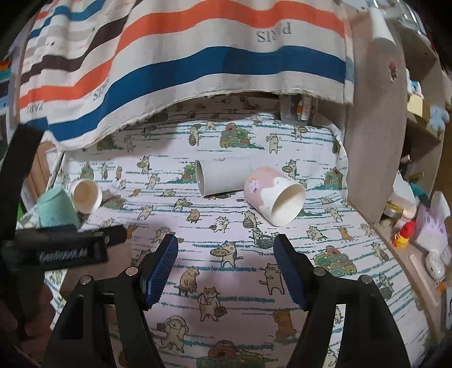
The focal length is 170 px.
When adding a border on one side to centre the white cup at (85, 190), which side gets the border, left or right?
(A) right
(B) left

(B)

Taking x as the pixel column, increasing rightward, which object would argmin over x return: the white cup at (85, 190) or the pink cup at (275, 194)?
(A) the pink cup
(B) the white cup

(B)

